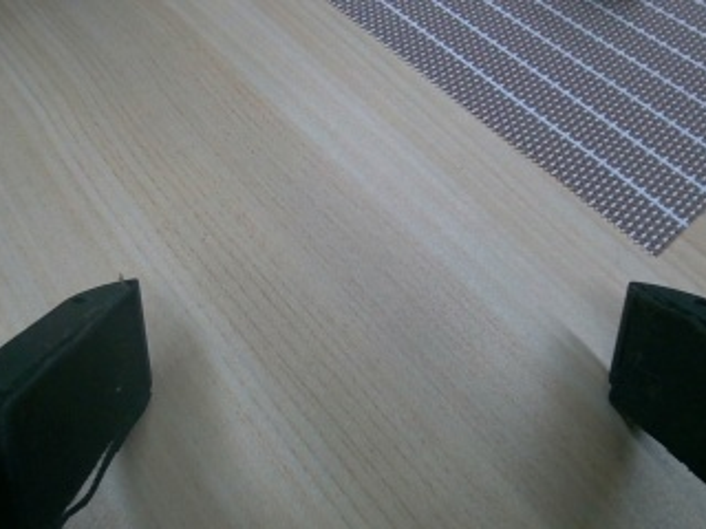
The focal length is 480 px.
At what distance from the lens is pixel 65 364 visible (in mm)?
61

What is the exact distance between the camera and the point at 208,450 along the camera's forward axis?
0.094 m

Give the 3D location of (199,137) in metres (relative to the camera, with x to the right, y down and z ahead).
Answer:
(-0.042, -0.034, 0.128)

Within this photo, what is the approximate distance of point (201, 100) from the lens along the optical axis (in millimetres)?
134

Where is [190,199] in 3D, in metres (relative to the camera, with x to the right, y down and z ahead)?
(-0.041, -0.016, 0.119)

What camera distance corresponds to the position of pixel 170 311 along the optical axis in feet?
0.349

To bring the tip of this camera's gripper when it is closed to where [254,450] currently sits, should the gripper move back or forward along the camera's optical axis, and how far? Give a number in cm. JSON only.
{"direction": "back", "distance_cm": 1.9}

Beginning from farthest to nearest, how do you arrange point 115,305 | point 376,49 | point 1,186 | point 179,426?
point 376,49
point 1,186
point 179,426
point 115,305

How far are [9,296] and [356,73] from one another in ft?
0.350

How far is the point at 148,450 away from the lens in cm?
9.4

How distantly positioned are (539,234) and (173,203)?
3.54 inches

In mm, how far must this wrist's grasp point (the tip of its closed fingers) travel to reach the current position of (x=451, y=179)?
36

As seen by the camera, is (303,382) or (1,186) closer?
(303,382)

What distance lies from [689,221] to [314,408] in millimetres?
99

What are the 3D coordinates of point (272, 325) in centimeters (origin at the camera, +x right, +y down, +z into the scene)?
(-1.8, 1.3, 10.5)

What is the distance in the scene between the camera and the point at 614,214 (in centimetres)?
11.8

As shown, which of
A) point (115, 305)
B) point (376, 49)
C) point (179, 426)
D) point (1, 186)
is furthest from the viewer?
point (376, 49)

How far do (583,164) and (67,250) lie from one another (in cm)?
13.0

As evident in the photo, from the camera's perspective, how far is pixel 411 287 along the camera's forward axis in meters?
0.109

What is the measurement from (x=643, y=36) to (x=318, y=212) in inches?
4.47

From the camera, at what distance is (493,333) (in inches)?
4.13

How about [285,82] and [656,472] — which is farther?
[285,82]

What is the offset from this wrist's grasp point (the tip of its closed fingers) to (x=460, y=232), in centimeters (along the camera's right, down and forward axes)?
(2.1, -1.4, 0.3)

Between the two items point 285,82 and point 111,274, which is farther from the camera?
point 285,82

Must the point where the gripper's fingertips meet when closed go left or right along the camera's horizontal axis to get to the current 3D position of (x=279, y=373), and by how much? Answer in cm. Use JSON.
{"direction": "left", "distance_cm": 2.0}

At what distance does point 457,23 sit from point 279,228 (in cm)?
8.8

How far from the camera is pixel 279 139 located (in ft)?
0.419
